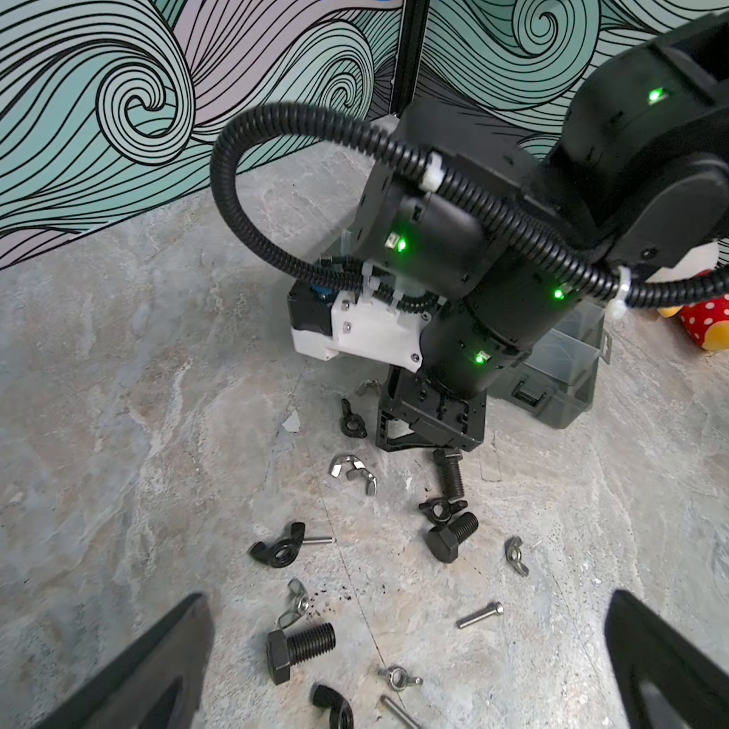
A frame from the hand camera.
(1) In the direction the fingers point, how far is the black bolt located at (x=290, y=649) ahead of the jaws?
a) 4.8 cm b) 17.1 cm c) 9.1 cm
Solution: c
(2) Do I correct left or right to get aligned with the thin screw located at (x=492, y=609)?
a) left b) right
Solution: b
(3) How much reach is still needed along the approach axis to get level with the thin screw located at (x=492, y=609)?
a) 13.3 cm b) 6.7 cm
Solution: a
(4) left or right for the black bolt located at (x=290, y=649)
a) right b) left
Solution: b
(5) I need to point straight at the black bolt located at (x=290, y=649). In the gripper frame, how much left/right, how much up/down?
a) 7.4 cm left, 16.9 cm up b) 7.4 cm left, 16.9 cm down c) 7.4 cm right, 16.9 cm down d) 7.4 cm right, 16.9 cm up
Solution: b
